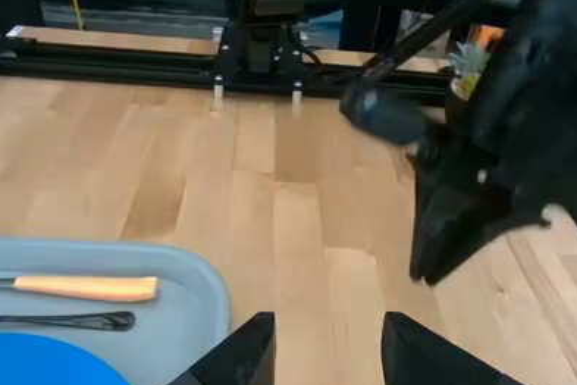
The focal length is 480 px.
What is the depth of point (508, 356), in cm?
38.6
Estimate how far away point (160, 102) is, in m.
0.64
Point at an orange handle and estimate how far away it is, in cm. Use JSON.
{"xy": [115, 290], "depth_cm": 38.0}
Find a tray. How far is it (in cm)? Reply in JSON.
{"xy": [181, 328], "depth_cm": 37.4}
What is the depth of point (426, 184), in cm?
27.1
